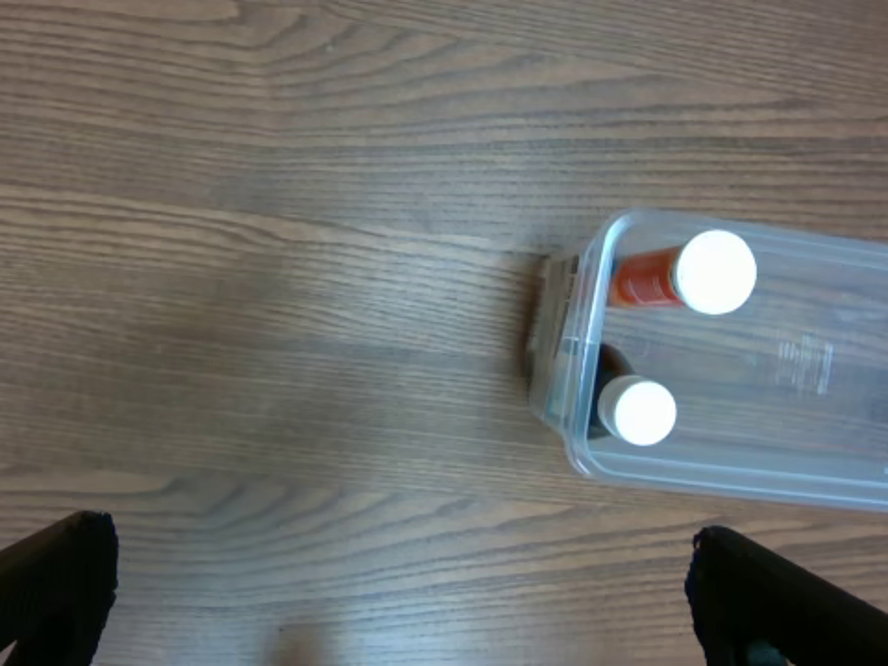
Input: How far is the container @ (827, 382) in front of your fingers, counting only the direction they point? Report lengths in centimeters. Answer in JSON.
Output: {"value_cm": 28.4}
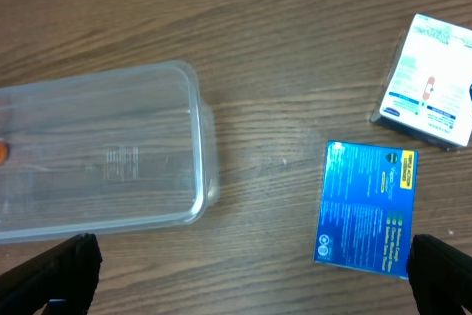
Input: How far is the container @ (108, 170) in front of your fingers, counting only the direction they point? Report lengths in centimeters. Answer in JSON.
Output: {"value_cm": 24.4}
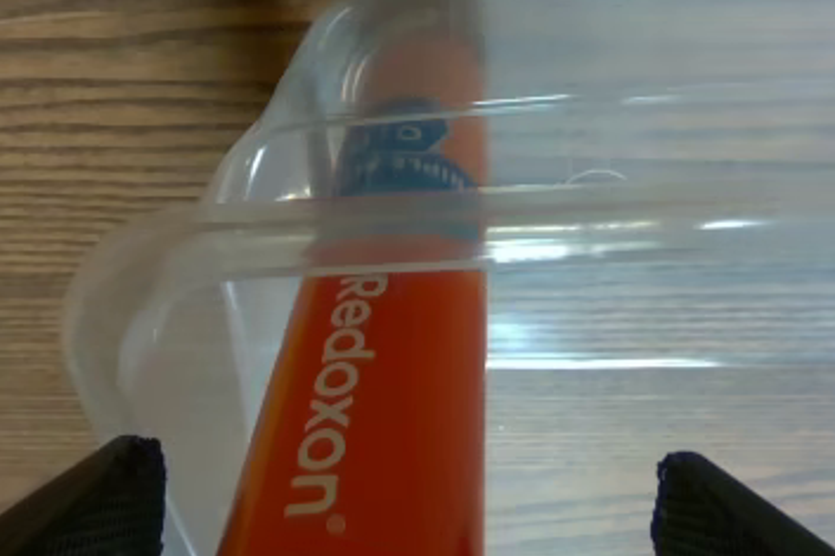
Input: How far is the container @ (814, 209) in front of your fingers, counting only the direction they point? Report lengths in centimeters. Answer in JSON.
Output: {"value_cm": 9.6}
